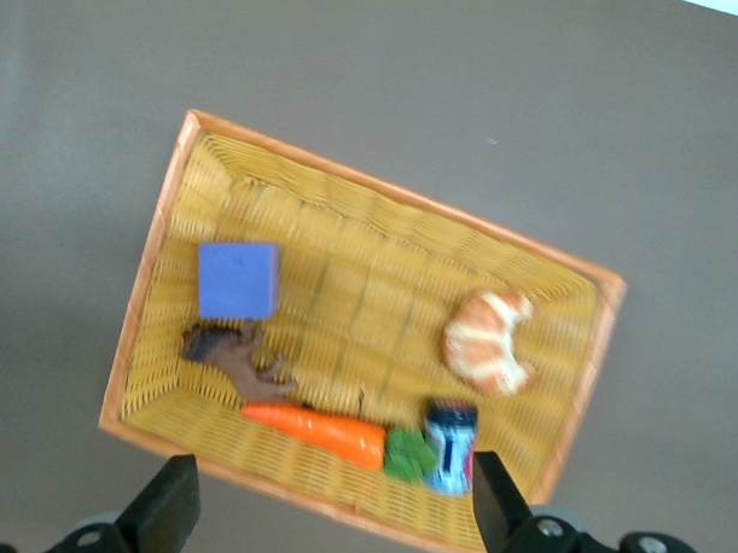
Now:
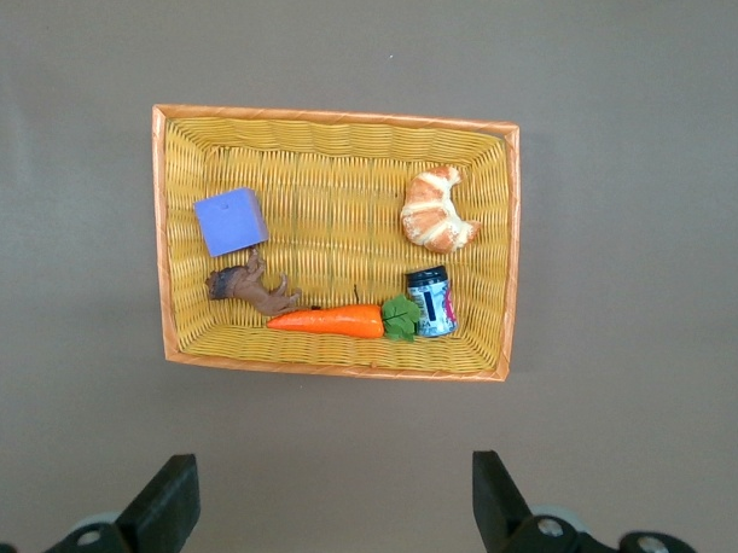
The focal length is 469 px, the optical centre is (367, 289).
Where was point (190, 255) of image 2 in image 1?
[174, 299]
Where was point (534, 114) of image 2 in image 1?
[633, 261]
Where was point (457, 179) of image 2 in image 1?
[527, 314]
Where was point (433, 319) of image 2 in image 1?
[446, 472]
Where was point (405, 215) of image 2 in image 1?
[452, 336]
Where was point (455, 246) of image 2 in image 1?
[501, 394]
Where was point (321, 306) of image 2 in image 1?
[315, 404]
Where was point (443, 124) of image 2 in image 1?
[537, 250]
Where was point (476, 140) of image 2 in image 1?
[567, 278]
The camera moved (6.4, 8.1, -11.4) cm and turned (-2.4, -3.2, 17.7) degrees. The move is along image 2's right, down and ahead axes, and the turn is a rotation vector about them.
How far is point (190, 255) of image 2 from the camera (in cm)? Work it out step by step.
Same point in image 1: (174, 299)
Lens distortion: small
Without the rotation = (174, 299) rotated by (2.4, 3.2, -17.7) degrees = (213, 333)
Disparity in y = 333 − 255 = 78 px
Pixels from centre = 333 − 289 = 44 px
Depth = (focal length × move down − pixels from centre × move ahead) / disparity = (469 × 8.1 − 44 × (-11.4)) / 78 = (3798.9 − (-501.6)) / 78 = 4300.5 / 78 = 55.1 cm
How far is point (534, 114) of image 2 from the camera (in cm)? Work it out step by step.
Same point in image 1: (633, 261)
Lens distortion: small
Without the rotation = (633, 261) rotated by (2.4, 3.2, -17.7) degrees = (645, 153)
Disparity in x = 645 − 534 = 111 px
Pixels from centre = 645 − 367 = 278 px
Depth = (focal length × move right − pixels from centre × move ahead) / disparity = (469 × 6.4 − 278 × (-11.4)) / 111 = (3001.6 − (-3169.2)) / 111 = 6170.8 / 111 = 55.6 cm
